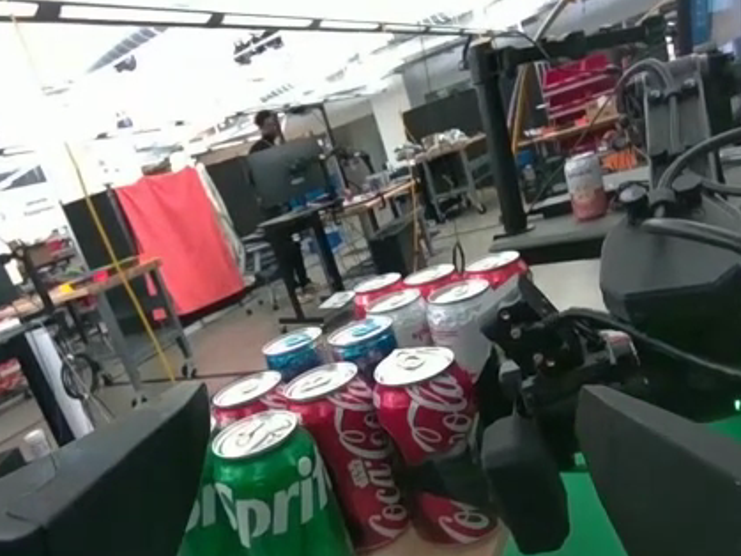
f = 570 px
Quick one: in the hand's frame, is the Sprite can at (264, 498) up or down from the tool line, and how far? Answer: Move 15.5 centimetres down.
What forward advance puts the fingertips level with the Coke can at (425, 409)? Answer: It's 20.6 centimetres.
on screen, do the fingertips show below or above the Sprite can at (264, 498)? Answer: The fingertips appear above the Sprite can at (264, 498) in the shot.
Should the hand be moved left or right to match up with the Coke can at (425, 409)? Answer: Easy: right.
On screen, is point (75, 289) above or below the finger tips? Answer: Point (75, 289) appears above the finger tips in the photo.
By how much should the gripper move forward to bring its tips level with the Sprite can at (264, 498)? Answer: Around 17.0 centimetres to go.
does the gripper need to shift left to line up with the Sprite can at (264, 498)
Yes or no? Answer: yes
